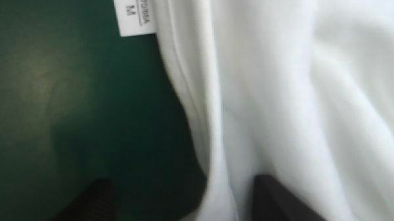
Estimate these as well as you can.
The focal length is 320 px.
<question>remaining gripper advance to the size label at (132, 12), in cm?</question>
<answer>1.1 centimeters.</answer>
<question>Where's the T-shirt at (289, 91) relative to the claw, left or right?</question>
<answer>Right.</answer>
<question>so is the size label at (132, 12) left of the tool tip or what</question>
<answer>Yes.</answer>
